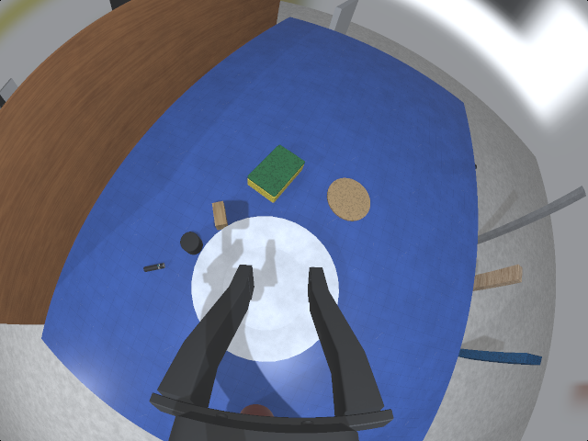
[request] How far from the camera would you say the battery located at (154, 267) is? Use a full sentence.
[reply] As far as I can tell, the battery located at (154, 267) is 36.5 centimeters from the camera.
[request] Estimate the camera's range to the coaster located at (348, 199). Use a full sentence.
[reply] From where the picture was taken, the coaster located at (348, 199) is about 48.7 centimeters away.
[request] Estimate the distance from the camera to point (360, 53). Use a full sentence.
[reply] The range from the camera to point (360, 53) is 75.2 centimeters.
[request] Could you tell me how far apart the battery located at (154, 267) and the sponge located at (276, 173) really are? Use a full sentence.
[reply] A straight line from the battery located at (154, 267) to the sponge located at (276, 173) would be 29.9 centimeters long.
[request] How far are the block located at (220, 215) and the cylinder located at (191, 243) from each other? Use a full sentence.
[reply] In the real scene, the block located at (220, 215) and the cylinder located at (191, 243) are separated by 7.3 centimeters, point to point.
